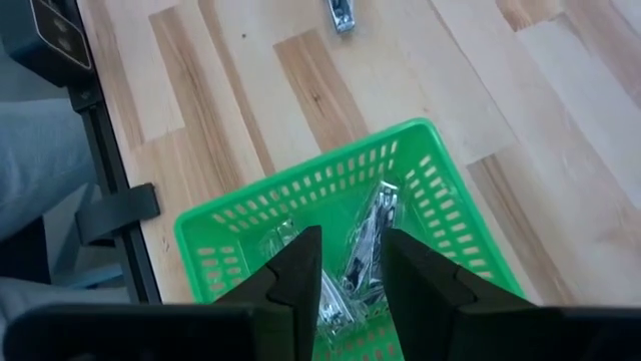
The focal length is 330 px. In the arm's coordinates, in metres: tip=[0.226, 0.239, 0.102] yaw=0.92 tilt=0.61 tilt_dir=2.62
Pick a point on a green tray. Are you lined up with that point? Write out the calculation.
Green tray: at (216, 231)
Going straight down, the gripper lands at: (352, 250)
Offset right in the picture ≈ -0.083 m
Offset up in the picture ≈ 0.011 m
Picture right, in the arm's axes = (cos(yaw), sin(yaw)) = (cos(0.92), sin(0.92)) = (0.606, 0.796)
Picture up, in the arm's axes = (-sin(yaw), cos(yaw)) = (-0.796, 0.606)
Move = offset right · picture right + offset up · picture up = -0.083 · (0.606, 0.796) + 0.011 · (-0.796, 0.606) = (-0.059, -0.059) m
Goal = tip + move = (0.226, 0.239) + (-0.059, -0.059) = (0.167, 0.180) m
Length of the move = √((-0.059)² + (-0.059)²) = 0.083 m
Lined up (within 0.02 m)? 0.083 ≥ 0.02, so no
